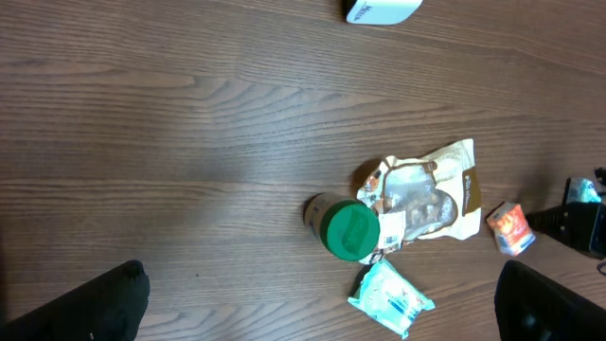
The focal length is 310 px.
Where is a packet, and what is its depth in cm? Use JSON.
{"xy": [388, 298], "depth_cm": 43.5}
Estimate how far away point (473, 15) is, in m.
0.466
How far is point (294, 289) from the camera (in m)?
0.415
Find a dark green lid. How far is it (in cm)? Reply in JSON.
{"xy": [350, 228], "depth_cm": 33.8}
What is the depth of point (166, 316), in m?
0.369
